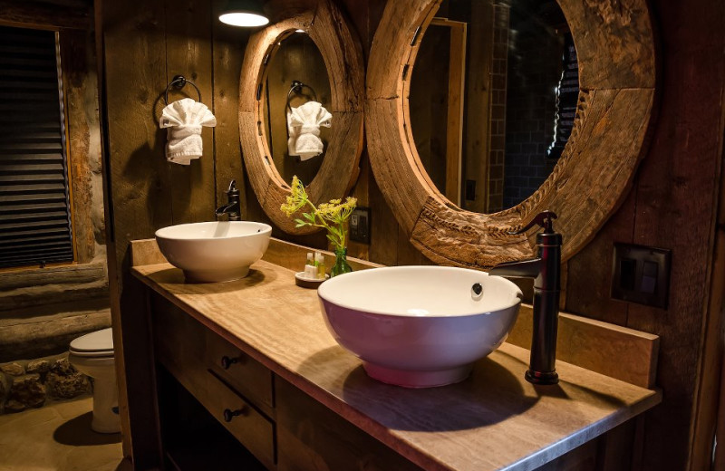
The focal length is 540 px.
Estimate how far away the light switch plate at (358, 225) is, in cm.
185.4
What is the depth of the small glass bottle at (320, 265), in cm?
186.6
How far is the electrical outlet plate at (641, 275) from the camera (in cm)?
107.0
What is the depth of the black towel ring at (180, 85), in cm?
237.1
